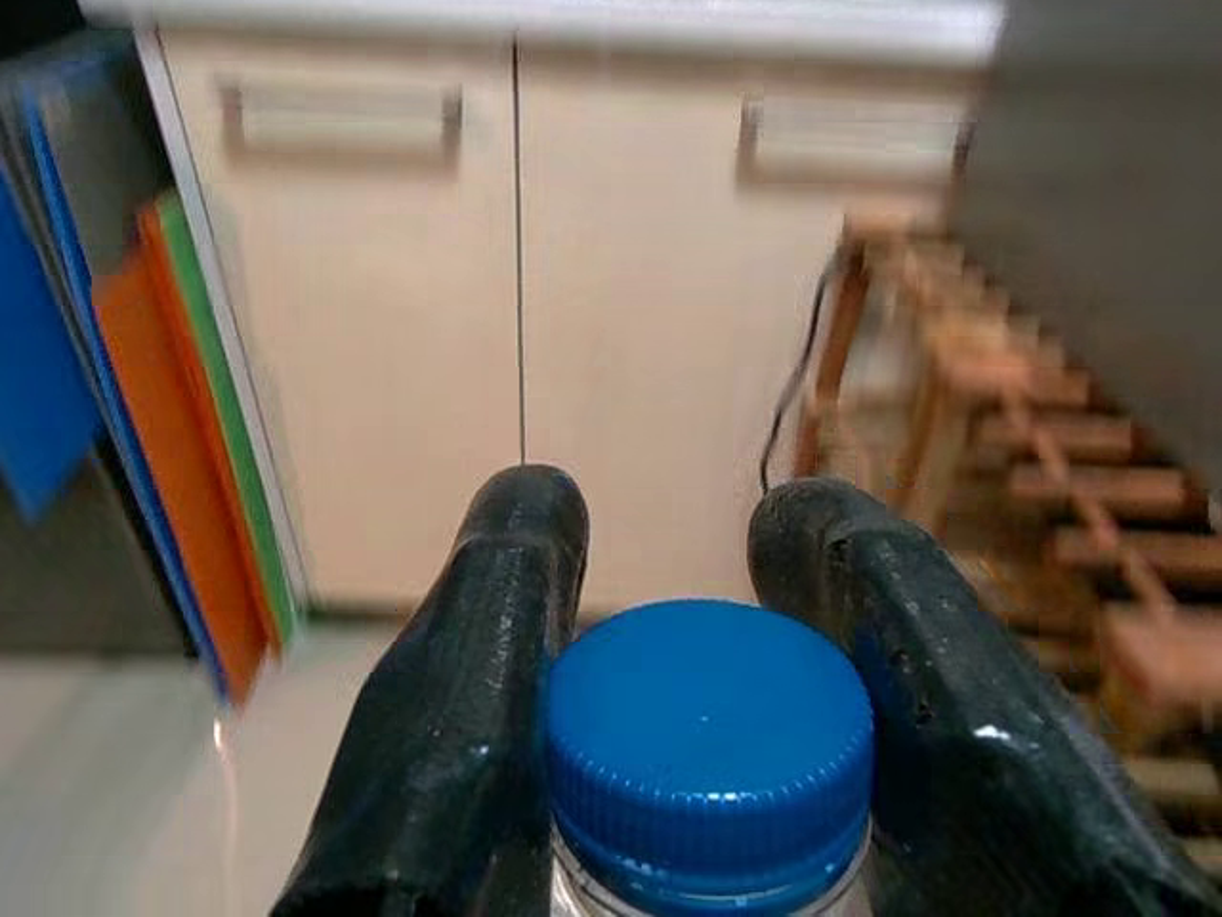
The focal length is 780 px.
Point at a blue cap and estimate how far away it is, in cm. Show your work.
Position in the image: (711, 726)
Edges: (548, 756), (871, 756)
Size in the image = 871 − 548 = 323 px
Real size ≈ 2.6 cm
Distance from the camera = focal length × real size / size in the image = 780 × 2.6 / 323 = 6.3 cm
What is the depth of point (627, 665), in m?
0.068
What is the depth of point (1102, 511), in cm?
36.3
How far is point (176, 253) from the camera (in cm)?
68.8
